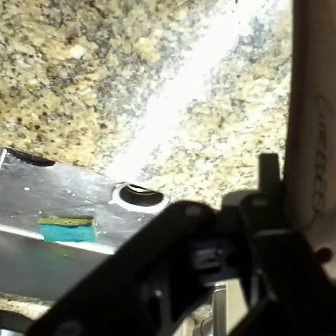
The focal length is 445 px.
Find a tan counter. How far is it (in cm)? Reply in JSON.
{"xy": [79, 68], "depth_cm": 43.3}
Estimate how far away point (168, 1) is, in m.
0.38
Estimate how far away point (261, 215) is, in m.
0.12
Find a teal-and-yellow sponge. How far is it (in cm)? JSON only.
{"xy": [68, 230], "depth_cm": 97.7}
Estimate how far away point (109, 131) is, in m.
0.51
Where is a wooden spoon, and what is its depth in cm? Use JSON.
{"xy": [320, 56], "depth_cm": 14.4}
